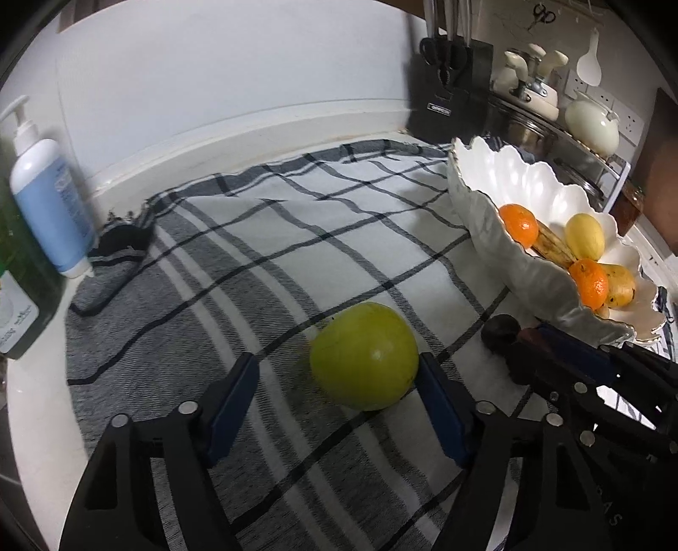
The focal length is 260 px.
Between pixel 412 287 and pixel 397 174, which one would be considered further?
pixel 397 174

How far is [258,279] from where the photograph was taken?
0.169 metres

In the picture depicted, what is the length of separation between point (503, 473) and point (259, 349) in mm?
127

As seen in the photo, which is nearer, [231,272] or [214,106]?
[231,272]

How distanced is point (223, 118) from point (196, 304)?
0.226 m

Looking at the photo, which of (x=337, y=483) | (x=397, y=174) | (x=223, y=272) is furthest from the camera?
(x=397, y=174)

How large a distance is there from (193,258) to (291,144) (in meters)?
0.213

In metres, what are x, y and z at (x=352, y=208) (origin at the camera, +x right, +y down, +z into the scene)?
(0.015, -0.071, 0.225)

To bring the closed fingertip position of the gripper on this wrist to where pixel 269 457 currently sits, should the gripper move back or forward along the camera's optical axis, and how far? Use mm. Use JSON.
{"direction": "back", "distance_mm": 30}

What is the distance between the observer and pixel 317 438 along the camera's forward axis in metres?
0.109

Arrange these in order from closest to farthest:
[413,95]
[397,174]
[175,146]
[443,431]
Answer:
[443,431], [175,146], [397,174], [413,95]

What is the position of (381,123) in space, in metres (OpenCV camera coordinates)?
(0.077, -0.280, 0.377)

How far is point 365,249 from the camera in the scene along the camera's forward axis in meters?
0.193

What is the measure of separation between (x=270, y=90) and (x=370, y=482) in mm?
376

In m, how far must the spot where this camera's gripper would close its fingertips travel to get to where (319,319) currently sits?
0.030

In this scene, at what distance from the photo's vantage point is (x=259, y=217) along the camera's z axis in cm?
21.0

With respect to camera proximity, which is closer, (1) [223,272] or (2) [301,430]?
(2) [301,430]

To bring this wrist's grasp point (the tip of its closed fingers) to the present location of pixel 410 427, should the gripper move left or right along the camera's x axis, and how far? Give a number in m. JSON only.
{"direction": "right", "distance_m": 0.038}

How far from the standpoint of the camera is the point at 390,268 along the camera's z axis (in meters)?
0.184

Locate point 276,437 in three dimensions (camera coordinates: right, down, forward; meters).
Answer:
(-0.028, 0.071, 0.108)

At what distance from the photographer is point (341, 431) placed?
11.2 cm

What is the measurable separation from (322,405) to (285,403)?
0.018 m

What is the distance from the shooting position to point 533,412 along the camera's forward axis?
0.116m

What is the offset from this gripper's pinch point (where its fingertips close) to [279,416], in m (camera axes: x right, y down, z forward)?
(-0.028, 0.028, -0.016)

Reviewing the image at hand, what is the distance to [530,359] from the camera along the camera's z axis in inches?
3.76

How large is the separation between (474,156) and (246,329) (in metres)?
0.274

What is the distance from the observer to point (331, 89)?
293 millimetres
